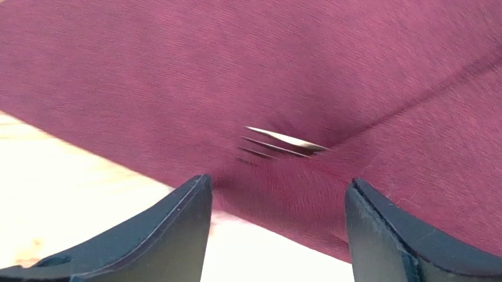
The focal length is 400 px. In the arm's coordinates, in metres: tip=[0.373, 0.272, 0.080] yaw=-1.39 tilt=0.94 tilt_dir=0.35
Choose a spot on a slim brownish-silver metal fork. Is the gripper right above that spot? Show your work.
Slim brownish-silver metal fork: at (273, 145)
Going straight down, the gripper lands at: (304, 179)
Offset right in the image ~ -0.017 m
Offset up in the image ~ 0.017 m
Image right, in the arm's axes = (cos(yaw), sin(yaw)) = (cos(-1.39), sin(-1.39)) = (0.180, -0.984)
Image up, in the arm's axes = (-sin(yaw), cos(yaw)) = (0.984, 0.180)
Move = offset right * image right + offset up * image up = -0.017 * (0.180, -0.984) + 0.017 * (0.984, 0.180) = (0.014, 0.020) m
Goal = tip + move = (0.373, 0.272) + (0.014, 0.020) = (0.387, 0.292) m
Distance to move = sqrt(0.014**2 + 0.020**2) = 0.024 m
Lined up (within 0.02 m)? 0.024 >= 0.02, so no
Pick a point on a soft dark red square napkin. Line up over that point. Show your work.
Soft dark red square napkin: at (453, 48)
Going straight down, the gripper lands at: (304, 179)
Offset right in the image ~ 0.072 m
Offset up in the image ~ 0.062 m
Image right, in the arm's axes = (cos(yaw), sin(yaw)) = (cos(-1.39), sin(-1.39)) = (0.180, -0.984)
Image up, in the arm's axes = (-sin(yaw), cos(yaw)) = (0.984, 0.180)
Move = offset right * image right + offset up * image up = 0.072 * (0.180, -0.984) + 0.062 * (0.984, 0.180) = (0.074, -0.060) m
Goal = tip + move = (0.373, 0.272) + (0.074, -0.060) = (0.447, 0.212) m
Distance to move = sqrt(0.074**2 + (-0.060)**2) = 0.095 m
Lined up before the move (within 0.02 m)? 0.095 >= 0.02, so no
